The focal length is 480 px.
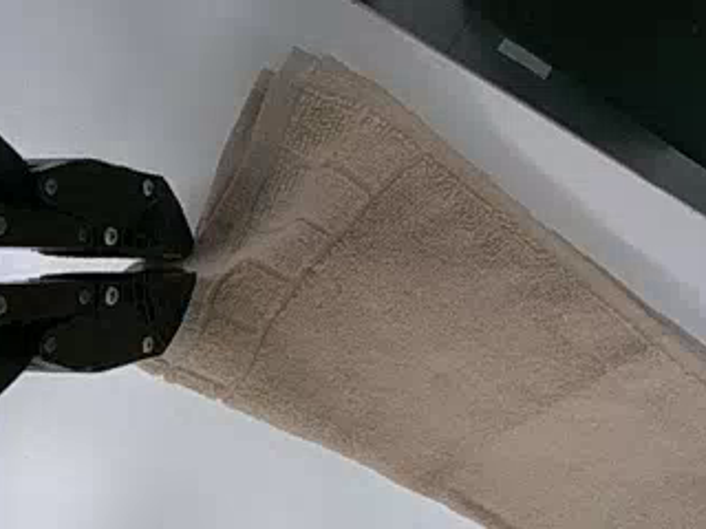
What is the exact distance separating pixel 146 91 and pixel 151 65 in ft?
0.039

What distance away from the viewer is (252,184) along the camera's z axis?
230 millimetres

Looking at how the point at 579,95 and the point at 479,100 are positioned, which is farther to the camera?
the point at 579,95

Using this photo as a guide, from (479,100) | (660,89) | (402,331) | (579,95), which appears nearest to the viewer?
(479,100)

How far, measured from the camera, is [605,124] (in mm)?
968

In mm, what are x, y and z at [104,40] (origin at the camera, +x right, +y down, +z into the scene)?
(-107, -96, 205)

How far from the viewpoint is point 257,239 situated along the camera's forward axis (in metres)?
0.237

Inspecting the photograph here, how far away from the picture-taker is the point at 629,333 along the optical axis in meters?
0.258

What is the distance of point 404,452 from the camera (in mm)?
307

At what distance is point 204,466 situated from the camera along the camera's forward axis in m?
0.340

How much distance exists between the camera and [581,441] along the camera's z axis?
298mm

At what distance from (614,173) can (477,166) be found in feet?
0.194

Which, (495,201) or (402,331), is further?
(402,331)

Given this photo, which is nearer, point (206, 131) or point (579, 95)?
point (206, 131)

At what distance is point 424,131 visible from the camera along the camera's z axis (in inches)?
8.47

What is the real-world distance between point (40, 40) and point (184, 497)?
0.314 meters

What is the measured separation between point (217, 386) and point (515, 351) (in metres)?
0.168

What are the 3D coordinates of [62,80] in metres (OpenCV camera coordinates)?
(-0.131, -0.083, 0.214)

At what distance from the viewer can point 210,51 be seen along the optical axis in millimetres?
202

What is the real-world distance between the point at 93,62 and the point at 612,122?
3.302 ft

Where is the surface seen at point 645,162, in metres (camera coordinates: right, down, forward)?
(0.616, -0.216, 0.997)

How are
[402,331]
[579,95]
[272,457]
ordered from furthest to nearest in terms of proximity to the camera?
[579,95] → [272,457] → [402,331]

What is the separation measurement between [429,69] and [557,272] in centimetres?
12.3
